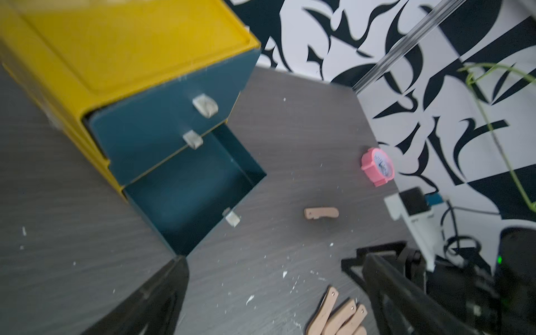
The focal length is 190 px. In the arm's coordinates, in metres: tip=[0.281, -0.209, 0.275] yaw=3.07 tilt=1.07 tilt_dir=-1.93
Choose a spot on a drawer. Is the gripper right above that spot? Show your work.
Drawer: at (138, 128)
Where the gripper would land: (195, 276)
Error right in the picture ≈ -0.094 m
Error up in the picture ≈ 0.102 m
Picture right, in the arm's axes = (cos(yaw), sin(yaw)) = (cos(3.07), sin(3.07)) = (-0.997, 0.072)
Picture up, in the arm's axes = (-sin(yaw), cos(yaw)) = (-0.072, -0.997)
Move = error right · picture right + error up · picture up = -0.094 · (-0.997, 0.072) + 0.102 · (-0.072, -0.997) = (0.086, -0.108) m
Target = tip + move = (0.281, -0.209) + (0.086, -0.108) = (0.367, -0.317) m
Length of the move = √(0.086² + (-0.108)²) = 0.138 m
Lined up (within 0.02 m)? 0.138 ≥ 0.02, so no
